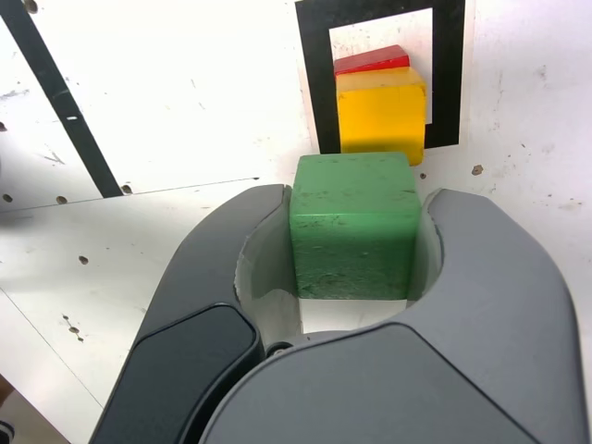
The depth of the yellow cube at pixel [383, 115] is 166 millimeters.
The depth of the red cube at pixel [372, 62] is 197 millimeters.
The depth of the green cube at pixel [353, 225] is 108 millimeters.
The depth of the spot at pixel [27, 223] is 330 millimeters.
